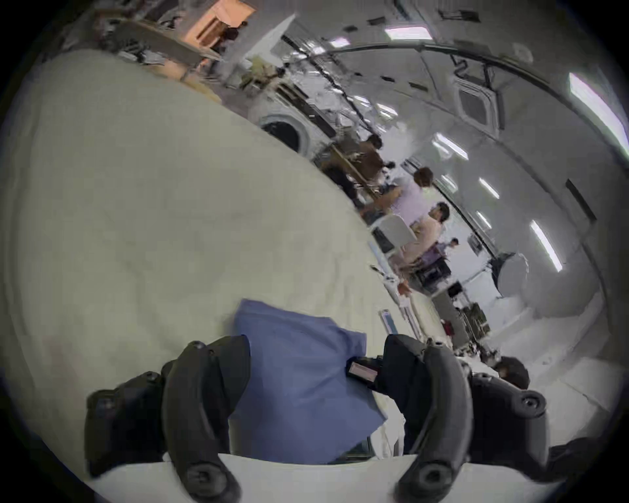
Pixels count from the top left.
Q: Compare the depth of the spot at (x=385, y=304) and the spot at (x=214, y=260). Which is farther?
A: the spot at (x=385, y=304)
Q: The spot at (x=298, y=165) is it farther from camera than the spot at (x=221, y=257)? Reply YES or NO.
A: YES
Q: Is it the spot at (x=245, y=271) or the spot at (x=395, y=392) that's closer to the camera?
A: the spot at (x=395, y=392)
